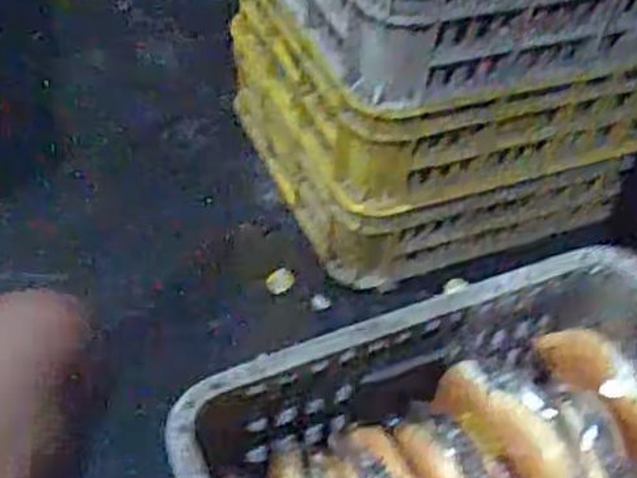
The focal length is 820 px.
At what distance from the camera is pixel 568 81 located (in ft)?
2.733

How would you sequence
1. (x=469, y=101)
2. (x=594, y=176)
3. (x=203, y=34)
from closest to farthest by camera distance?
(x=469, y=101) < (x=594, y=176) < (x=203, y=34)

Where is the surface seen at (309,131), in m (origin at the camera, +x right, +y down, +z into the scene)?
(-0.009, -0.122, 0.945)

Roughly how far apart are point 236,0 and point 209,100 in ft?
0.612

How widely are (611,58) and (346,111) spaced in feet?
0.887

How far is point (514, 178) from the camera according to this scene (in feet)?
2.993

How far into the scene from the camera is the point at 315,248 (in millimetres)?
1006

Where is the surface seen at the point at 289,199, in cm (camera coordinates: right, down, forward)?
(-3.7, -4.8, 103.3)

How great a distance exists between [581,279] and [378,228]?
0.282 metres

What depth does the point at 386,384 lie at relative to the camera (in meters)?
0.666

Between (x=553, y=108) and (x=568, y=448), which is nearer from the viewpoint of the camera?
(x=568, y=448)

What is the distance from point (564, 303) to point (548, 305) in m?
0.013

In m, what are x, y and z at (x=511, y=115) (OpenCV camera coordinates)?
(0.197, -0.125, 0.843)

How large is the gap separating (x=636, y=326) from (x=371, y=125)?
313 mm

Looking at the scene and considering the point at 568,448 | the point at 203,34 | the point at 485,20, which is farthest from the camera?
the point at 203,34

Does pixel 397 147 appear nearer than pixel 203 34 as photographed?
Yes

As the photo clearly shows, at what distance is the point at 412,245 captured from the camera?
0.947 metres

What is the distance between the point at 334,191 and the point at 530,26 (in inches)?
10.31

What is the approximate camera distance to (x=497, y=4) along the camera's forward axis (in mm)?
712

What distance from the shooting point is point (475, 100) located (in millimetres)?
803

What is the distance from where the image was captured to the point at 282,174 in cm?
104.4

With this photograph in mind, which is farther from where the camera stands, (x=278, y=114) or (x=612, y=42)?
(x=278, y=114)

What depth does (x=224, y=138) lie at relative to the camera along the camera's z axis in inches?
46.85
